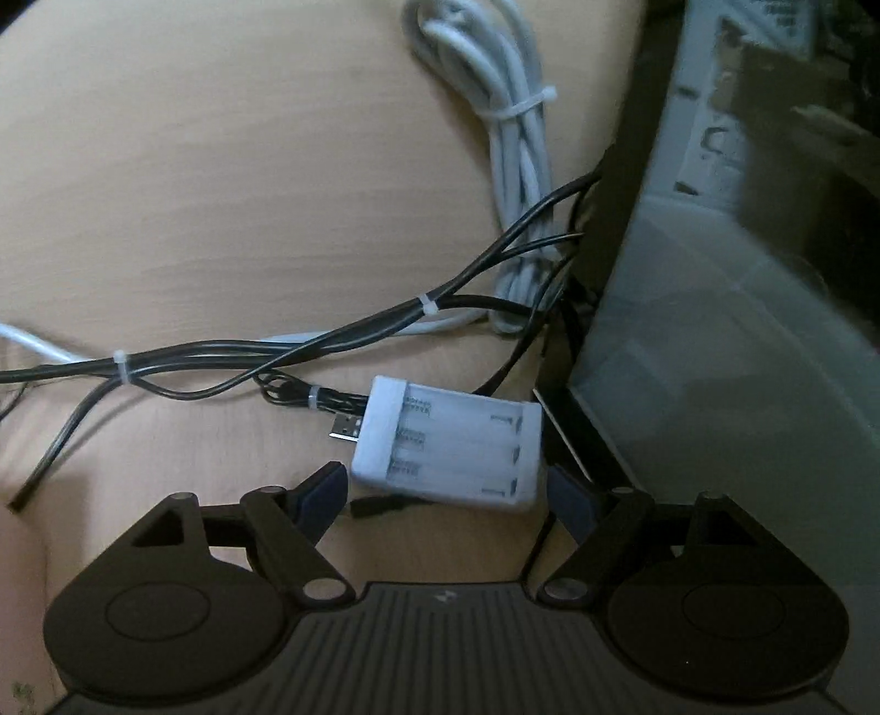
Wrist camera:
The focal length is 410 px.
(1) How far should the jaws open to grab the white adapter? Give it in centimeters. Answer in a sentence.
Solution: For the white adapter, the width is 4.9 cm.
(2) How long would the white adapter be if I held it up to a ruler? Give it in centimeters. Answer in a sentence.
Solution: The maximum extent of the white adapter is roughly 8.0 cm.
